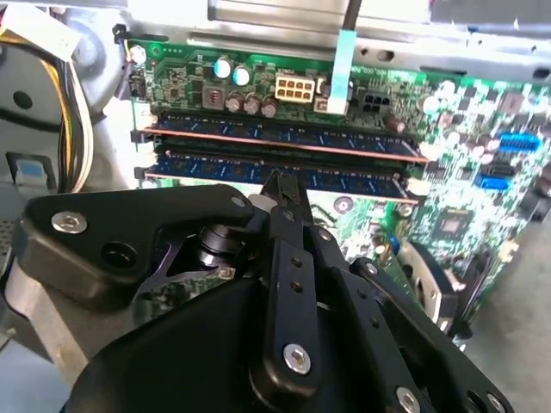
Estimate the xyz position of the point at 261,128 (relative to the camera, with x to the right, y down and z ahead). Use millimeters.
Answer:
(-7, -38, 170)

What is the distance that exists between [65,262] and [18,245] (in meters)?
0.011

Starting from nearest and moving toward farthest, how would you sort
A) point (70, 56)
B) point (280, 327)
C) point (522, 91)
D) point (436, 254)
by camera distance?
1. point (280, 327)
2. point (70, 56)
3. point (522, 91)
4. point (436, 254)

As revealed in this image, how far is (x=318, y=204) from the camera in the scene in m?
0.210

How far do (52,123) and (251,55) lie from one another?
0.123 m

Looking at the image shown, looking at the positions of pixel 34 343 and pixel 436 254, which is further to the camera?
pixel 436 254

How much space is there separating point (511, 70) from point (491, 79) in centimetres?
1.0

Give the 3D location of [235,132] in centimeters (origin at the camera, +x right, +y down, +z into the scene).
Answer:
(-1.9, -3.5, 16.3)

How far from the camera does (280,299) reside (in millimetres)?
74

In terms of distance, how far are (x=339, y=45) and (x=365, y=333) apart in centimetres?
12.8

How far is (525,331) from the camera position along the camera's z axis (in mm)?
214

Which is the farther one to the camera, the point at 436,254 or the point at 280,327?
the point at 436,254

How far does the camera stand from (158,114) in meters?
0.171

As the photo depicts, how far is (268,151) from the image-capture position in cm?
18.9

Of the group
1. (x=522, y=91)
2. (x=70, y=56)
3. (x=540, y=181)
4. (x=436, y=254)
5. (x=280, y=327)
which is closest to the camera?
(x=280, y=327)

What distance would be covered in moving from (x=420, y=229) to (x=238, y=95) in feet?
0.462

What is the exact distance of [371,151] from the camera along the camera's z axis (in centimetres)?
16.3

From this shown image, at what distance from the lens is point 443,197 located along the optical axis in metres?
0.207

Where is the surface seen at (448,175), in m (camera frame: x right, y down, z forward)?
(0.102, -0.018, 0.199)

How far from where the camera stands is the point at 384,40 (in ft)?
0.576

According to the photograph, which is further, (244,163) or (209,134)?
(244,163)

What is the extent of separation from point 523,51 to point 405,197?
0.099m

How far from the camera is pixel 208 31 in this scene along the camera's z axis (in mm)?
172
